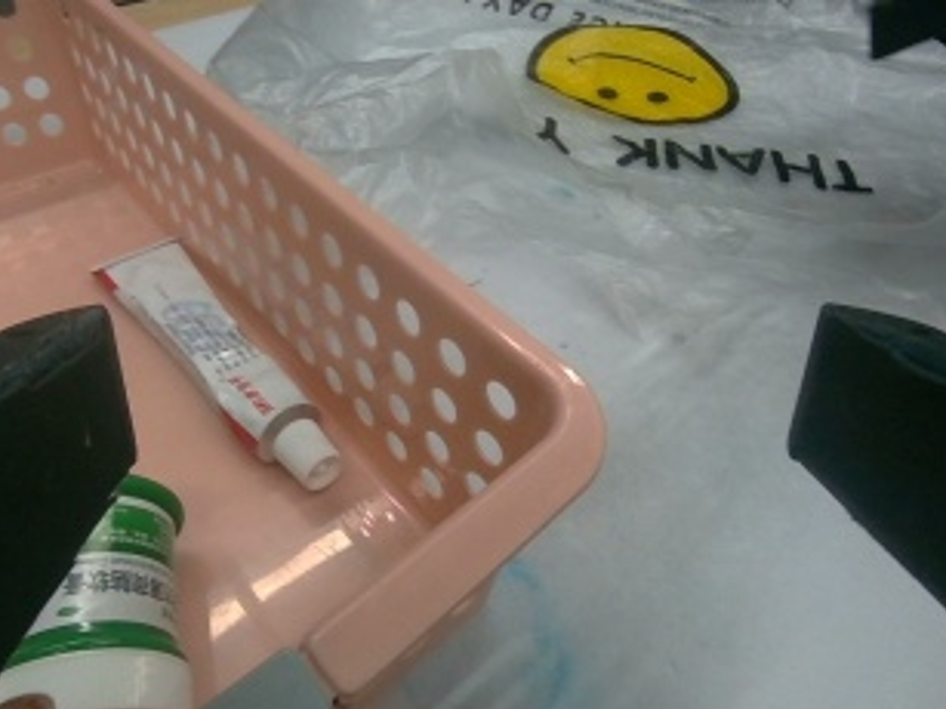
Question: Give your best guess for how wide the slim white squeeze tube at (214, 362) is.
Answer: 2.1 cm

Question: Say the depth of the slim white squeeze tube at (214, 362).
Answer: 20.7 cm

